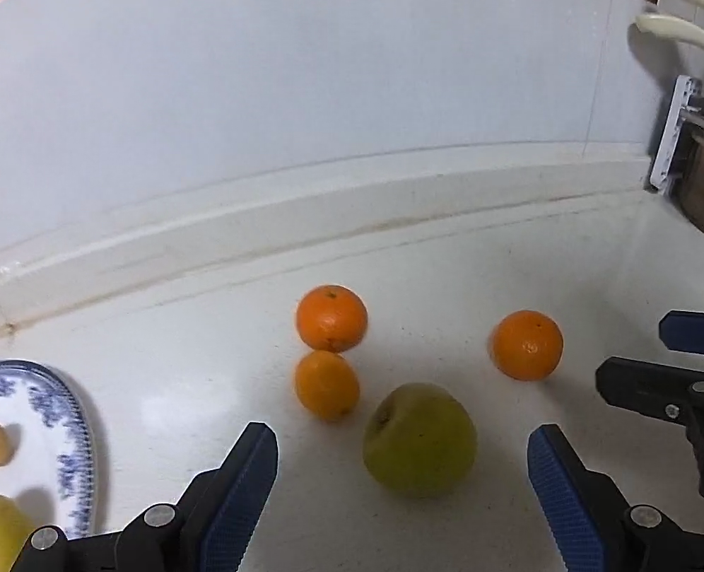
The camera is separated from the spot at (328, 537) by 16.5 cm.
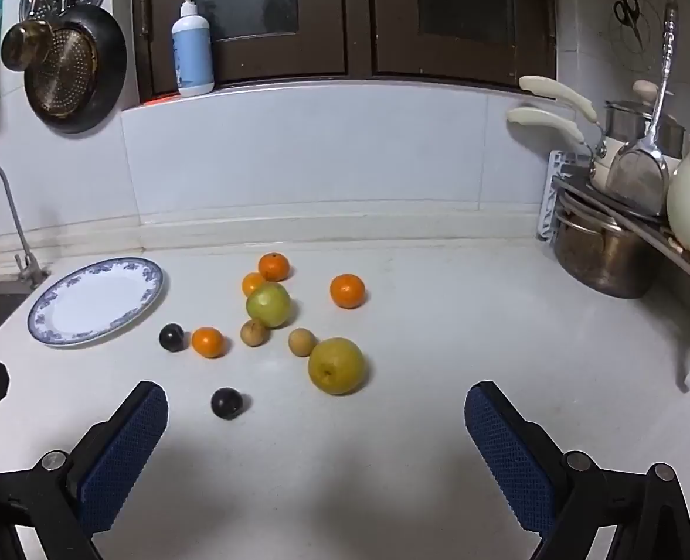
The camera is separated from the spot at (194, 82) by 45.4 cm.
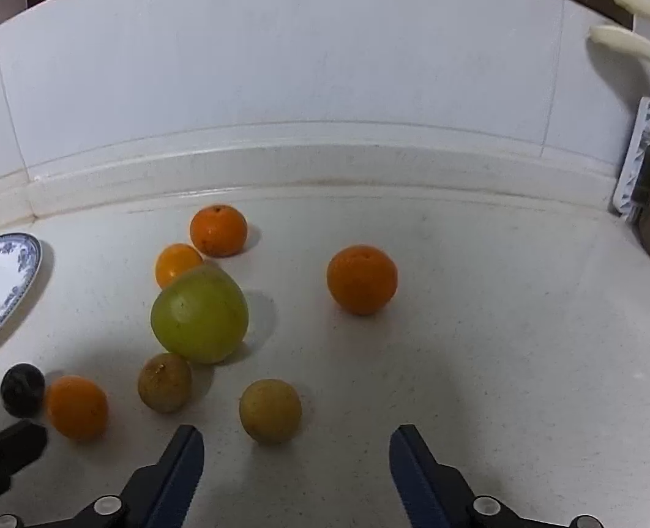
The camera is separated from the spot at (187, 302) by 16.3 cm.
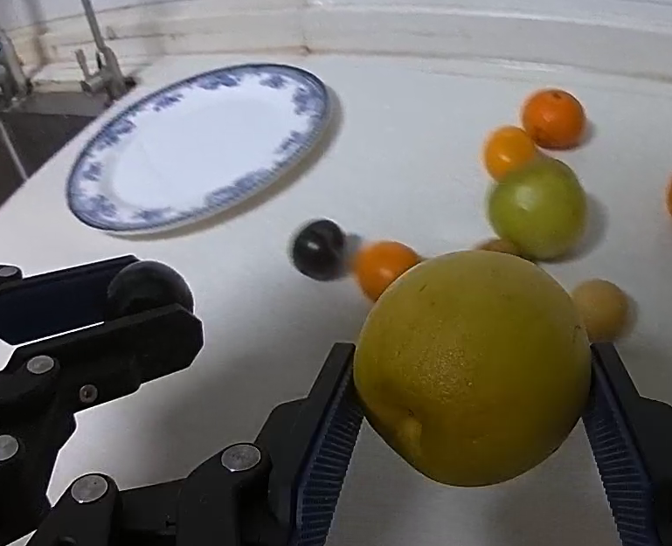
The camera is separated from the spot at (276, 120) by 39.8 cm.
